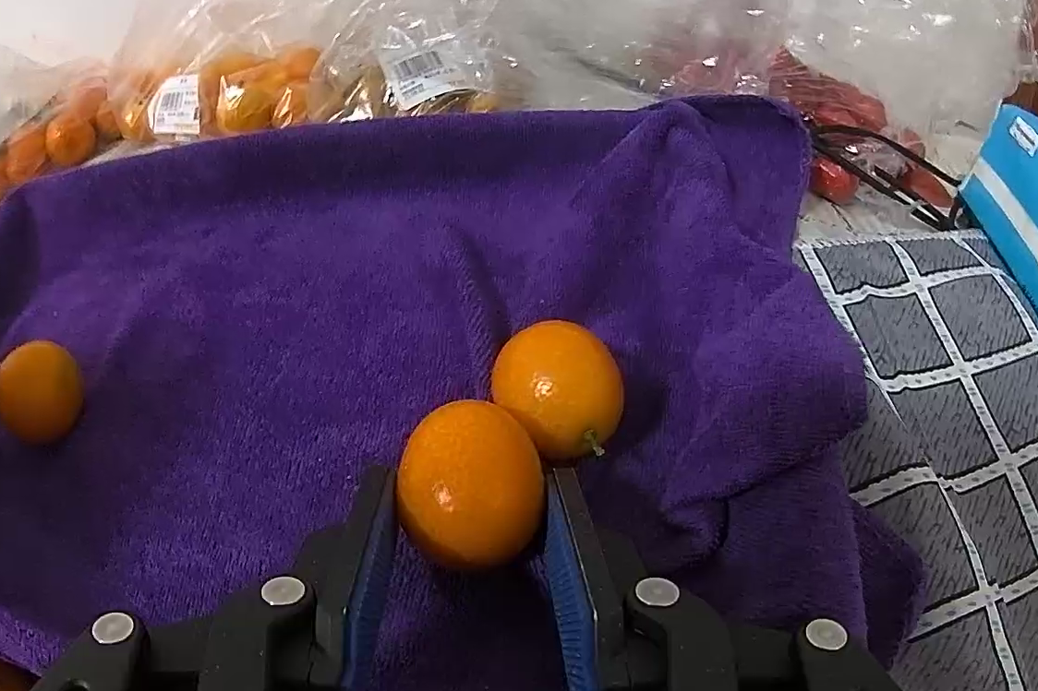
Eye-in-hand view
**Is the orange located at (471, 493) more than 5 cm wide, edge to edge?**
no

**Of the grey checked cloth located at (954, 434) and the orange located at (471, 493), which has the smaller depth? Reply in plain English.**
Depth-wise, of the grey checked cloth located at (954, 434) and the orange located at (471, 493), the nearer is the orange.

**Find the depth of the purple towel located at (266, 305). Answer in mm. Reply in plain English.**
From where the picture was taken, the purple towel located at (266, 305) is about 190 mm away.

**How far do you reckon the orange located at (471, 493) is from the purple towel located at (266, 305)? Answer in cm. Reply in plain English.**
The purple towel located at (266, 305) lies at a distance from the orange located at (471, 493) of about 12.0 cm.

